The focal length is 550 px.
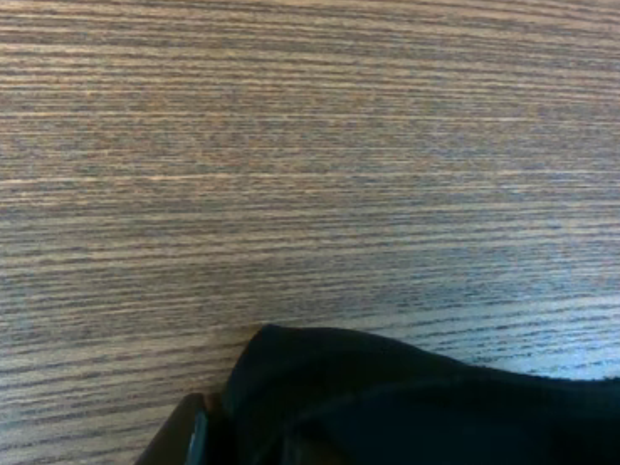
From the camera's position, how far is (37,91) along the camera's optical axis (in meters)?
0.109

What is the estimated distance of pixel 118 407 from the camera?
98 millimetres

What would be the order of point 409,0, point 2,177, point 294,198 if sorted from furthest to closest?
point 409,0 > point 294,198 > point 2,177

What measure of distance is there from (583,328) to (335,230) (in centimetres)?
6.6

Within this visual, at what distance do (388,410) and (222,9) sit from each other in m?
0.100

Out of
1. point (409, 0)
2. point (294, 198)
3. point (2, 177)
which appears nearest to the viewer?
point (2, 177)

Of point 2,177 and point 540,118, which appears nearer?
point 2,177

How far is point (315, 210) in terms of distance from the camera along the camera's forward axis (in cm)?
12.3

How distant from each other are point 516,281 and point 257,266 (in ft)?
0.208

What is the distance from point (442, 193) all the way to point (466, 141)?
0.017 m

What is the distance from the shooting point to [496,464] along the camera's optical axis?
4.96 inches

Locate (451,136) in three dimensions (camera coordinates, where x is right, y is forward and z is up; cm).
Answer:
(3.5, 14.1, 2.4)

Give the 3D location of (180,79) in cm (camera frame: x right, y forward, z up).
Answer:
(-2.9, 12.0, 3.5)

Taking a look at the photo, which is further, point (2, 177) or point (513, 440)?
point (513, 440)

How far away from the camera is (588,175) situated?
0.153 metres

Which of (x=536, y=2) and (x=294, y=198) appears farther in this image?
(x=536, y=2)

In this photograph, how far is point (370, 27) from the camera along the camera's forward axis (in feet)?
0.468

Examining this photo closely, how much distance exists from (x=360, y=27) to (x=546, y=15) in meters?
0.061

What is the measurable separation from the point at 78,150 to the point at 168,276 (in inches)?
1.28

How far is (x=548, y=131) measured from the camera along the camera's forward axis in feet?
0.500

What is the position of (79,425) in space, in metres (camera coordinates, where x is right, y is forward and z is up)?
(-0.042, 0.095, -0.035)

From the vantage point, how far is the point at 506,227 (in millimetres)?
139

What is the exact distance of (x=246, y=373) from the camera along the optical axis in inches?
4.25
